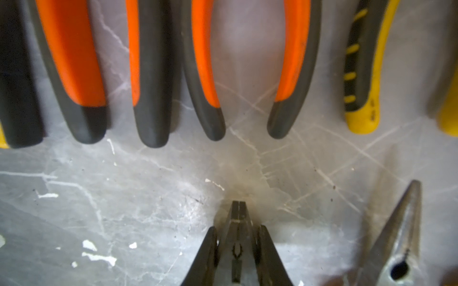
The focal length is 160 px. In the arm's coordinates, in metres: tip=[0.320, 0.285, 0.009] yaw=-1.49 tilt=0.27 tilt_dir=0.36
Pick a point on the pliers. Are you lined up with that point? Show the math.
Pliers: pixel (303, 11)
Where the gripper would land: (234, 235)
Offset right in the image ≈ 0.024 m
Offset up in the image ≈ 0.101 m
Image right, in the arm's axes = (cos(yaw), sin(yaw)) = (cos(-1.49), sin(-1.49)) = (0.081, -0.997)
Image up, in the arm's axes = (-sin(yaw), cos(yaw)) = (0.997, 0.081)
Move = offset right × image right + offset up × image up = 0.024 × (0.081, -0.997) + 0.101 × (0.997, 0.081) = (0.103, -0.016) m
New position = tip + move = (0.320, 0.285) + (0.103, -0.016) = (0.423, 0.269) m
Distance to move = √(0.103² + (-0.016)²) = 0.104 m
Lined up (within 0.02 m)? 0.104 ≥ 0.02, so no
